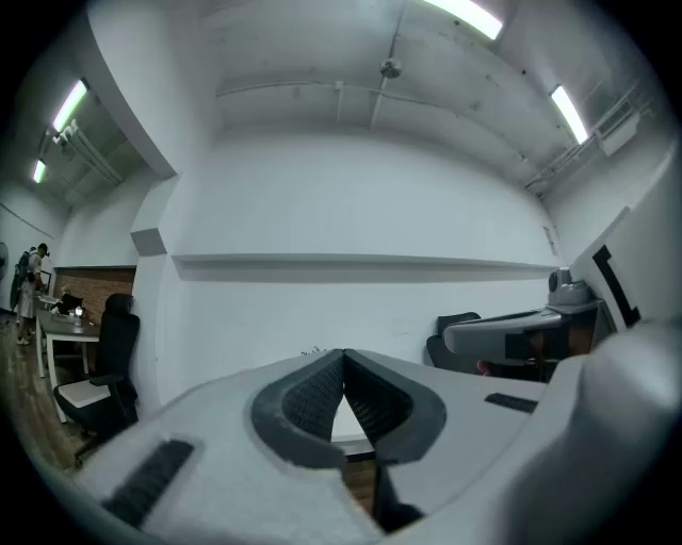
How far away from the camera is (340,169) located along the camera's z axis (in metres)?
1.194

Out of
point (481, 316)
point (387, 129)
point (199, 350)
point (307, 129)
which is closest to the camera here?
point (199, 350)

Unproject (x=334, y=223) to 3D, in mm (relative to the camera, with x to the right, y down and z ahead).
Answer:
(-41, -315, 1032)

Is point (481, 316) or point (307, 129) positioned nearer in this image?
point (481, 316)

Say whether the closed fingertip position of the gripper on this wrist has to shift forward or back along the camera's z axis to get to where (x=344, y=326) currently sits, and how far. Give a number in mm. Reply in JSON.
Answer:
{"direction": "forward", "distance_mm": 899}

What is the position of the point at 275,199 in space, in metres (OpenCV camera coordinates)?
(-0.461, -0.509, 1.046)

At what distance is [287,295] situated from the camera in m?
1.025

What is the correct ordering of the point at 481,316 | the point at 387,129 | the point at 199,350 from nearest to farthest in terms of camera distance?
the point at 199,350 → the point at 481,316 → the point at 387,129

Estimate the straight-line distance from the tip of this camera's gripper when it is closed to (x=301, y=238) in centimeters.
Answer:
93.5

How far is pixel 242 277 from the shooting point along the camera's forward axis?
102.2cm

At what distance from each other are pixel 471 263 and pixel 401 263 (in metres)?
0.697

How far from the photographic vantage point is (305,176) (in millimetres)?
1138

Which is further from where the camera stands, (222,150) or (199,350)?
(222,150)

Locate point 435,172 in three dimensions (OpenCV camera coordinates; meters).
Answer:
(0.970, -1.001, 1.353)

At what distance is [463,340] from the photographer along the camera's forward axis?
93 millimetres

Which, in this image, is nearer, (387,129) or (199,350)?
(199,350)

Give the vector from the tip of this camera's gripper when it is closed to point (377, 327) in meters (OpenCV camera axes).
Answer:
(0.243, 0.327, 0.918)

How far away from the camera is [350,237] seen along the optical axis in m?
1.012

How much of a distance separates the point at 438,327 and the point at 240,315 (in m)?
1.407

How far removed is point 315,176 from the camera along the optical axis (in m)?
1.147

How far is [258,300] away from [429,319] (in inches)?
48.28

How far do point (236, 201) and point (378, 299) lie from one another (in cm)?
125.8

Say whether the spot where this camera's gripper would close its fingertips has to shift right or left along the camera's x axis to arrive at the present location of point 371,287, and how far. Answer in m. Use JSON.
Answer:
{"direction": "right", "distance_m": 0.209}

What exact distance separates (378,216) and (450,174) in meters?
1.187

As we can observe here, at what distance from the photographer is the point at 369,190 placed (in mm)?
1156

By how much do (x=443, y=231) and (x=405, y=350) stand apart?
950 millimetres

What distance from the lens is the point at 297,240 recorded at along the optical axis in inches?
38.21
